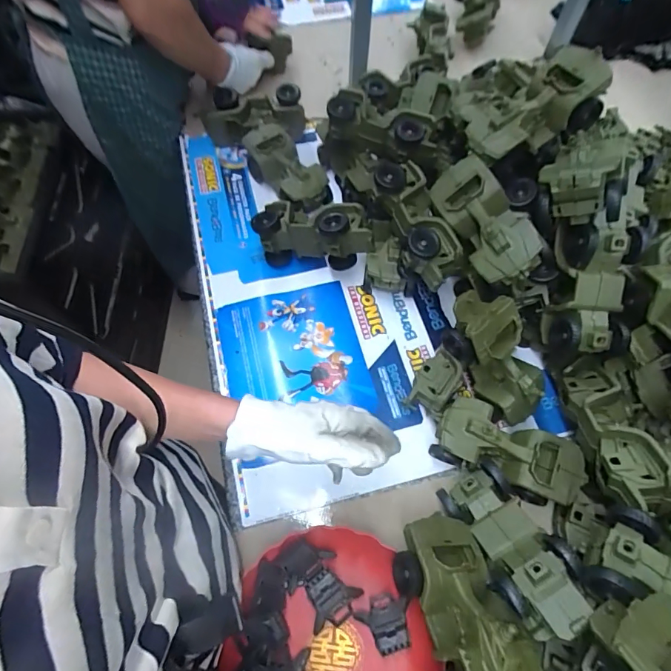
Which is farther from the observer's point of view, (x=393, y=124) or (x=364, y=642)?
(x=393, y=124)

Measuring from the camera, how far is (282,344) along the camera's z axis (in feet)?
2.149

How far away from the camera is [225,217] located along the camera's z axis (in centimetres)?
74.9

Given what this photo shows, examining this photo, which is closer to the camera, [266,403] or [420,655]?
[266,403]

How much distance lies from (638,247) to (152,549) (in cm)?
58.4

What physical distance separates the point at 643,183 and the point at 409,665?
2.254 feet

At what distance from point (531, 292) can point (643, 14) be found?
31.01 inches

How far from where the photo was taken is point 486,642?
37.9 centimetres

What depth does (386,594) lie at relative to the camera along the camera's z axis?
1.661 ft

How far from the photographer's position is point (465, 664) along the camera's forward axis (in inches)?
14.29

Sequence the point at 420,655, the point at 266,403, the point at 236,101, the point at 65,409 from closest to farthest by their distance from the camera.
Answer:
the point at 65,409 → the point at 266,403 → the point at 420,655 → the point at 236,101

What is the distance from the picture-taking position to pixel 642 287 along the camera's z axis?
53.2 centimetres

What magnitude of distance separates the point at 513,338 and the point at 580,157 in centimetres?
21.7

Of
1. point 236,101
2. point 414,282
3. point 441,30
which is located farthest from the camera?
point 441,30

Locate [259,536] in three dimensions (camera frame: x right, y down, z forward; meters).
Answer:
(-0.095, 0.252, 0.542)

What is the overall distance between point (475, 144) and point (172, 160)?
0.572m

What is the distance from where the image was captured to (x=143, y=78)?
69.3cm

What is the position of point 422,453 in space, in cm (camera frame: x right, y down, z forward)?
(11.9, 16.1, 59.0)

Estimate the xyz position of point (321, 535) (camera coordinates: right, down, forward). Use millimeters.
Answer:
(-17, 237, 512)

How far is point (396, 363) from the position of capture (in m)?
0.647

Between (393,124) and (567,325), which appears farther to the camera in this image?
(393,124)

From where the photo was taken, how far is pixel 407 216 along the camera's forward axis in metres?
0.590

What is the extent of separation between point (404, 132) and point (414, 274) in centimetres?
22.5
